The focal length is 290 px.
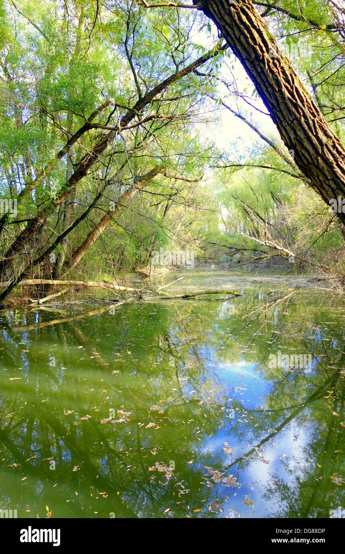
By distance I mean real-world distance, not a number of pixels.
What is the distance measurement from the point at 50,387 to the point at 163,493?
2659mm

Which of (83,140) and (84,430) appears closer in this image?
(84,430)

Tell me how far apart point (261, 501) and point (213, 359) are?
9.52 feet

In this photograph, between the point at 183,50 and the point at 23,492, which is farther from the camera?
the point at 183,50

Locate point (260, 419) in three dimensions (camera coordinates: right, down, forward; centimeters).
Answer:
(106, 171, 352)

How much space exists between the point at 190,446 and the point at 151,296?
28.4ft

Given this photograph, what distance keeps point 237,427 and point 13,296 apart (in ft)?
28.1

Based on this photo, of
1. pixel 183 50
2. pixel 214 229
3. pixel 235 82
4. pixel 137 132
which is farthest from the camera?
pixel 214 229

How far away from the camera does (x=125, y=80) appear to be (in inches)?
306

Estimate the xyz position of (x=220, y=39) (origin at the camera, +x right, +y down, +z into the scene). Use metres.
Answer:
(0.42, -2.07, 2.55)

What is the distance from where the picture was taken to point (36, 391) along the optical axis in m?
4.37

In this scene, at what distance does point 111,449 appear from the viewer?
3.07 metres

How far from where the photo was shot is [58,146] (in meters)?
6.27

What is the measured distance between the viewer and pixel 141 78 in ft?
19.7

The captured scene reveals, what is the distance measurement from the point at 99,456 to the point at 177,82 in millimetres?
4456

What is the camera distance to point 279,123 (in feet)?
6.36

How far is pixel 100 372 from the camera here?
484cm

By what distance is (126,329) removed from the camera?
7.44 metres

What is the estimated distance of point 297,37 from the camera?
355cm

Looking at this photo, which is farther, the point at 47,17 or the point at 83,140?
the point at 83,140

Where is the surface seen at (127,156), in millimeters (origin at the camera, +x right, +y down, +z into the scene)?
(-658, -1755, 4258)

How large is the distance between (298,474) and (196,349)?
3.17 metres

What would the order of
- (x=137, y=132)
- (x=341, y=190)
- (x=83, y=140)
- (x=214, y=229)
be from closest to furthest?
(x=341, y=190) < (x=137, y=132) < (x=83, y=140) < (x=214, y=229)
